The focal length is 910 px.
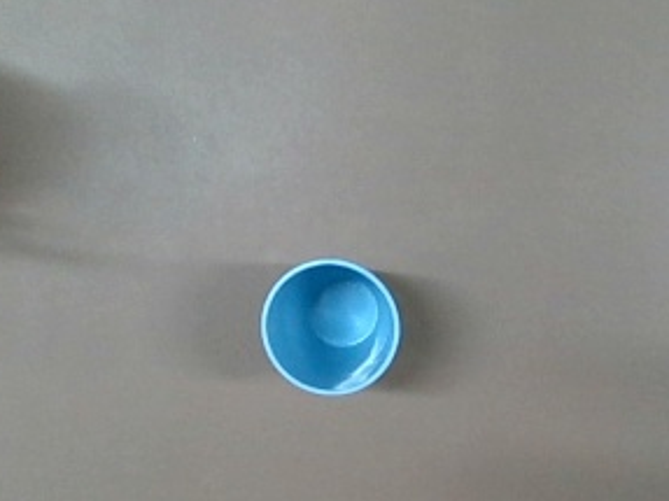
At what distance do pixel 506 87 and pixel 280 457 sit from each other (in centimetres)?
29.4

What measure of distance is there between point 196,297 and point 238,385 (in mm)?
67

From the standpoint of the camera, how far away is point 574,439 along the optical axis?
605 millimetres

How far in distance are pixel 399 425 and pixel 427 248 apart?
12.3 cm

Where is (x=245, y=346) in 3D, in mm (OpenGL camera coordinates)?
(-60, -66, -622)

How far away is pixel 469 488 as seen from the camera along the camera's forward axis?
2.006 ft

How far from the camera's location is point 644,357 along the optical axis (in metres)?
0.600

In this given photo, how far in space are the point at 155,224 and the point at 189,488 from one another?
0.605 feet

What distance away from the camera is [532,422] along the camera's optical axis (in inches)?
23.90

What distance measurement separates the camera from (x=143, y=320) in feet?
2.057

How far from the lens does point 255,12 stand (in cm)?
61.6

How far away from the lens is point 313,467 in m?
0.620

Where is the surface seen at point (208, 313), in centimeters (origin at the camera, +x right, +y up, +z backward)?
(-8.6, -4.4, -62.3)

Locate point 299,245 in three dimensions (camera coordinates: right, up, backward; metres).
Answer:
(-0.023, 0.002, -0.617)

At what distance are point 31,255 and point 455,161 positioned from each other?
296 mm

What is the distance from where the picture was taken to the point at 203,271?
62.3 cm

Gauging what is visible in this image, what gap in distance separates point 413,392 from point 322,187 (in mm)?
152

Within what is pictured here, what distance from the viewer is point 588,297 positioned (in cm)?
60.2
